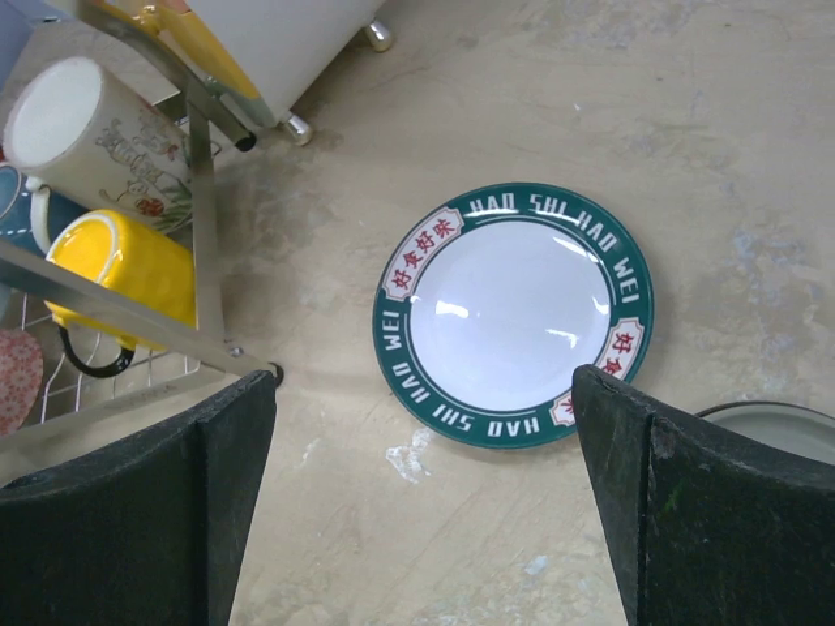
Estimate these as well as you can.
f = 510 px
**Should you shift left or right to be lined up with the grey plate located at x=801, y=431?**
right

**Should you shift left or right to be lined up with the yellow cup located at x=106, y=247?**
left

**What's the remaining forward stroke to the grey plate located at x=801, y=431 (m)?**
0.050

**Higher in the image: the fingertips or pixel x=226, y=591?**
the fingertips

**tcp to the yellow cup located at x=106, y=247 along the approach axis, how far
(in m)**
0.174

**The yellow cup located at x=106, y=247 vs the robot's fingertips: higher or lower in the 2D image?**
higher

